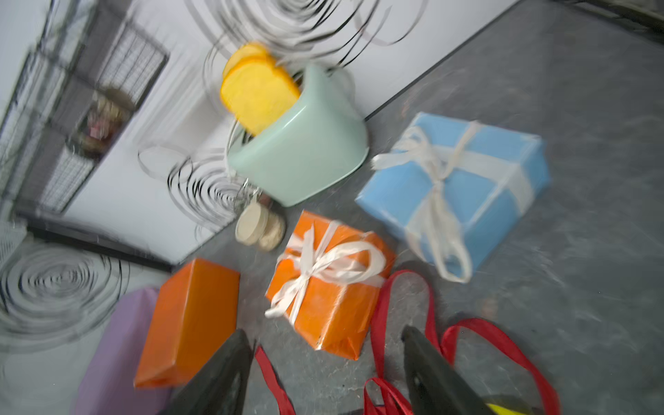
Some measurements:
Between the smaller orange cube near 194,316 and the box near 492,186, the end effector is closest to the box.
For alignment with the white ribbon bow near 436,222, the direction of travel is right.
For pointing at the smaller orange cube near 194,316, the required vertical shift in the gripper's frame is down.
